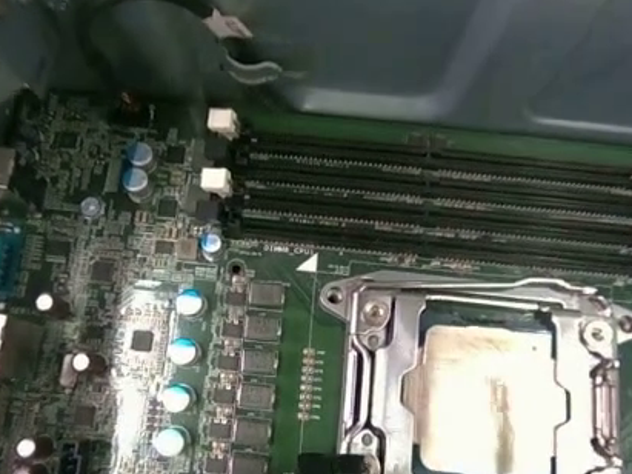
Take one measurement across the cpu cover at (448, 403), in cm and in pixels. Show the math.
True size: about 8.2 cm
Endpoints: (345, 399), (617, 411)
Size in the image = sqrt((617 - 345)^2 + (411 - 399)^2) = 272 px
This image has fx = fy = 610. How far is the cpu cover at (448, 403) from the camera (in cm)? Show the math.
Depth = focal length * true size / size in the image = 610 * 8.2 / 272 = 18.4 cm
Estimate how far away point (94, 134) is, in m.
0.208
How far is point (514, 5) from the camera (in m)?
0.151
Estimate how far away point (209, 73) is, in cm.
19.4
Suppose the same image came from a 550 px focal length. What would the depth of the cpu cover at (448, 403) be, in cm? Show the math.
Depth = focal length * true size / size in the image = 550 * 8.2 / 272 = 16.6 cm
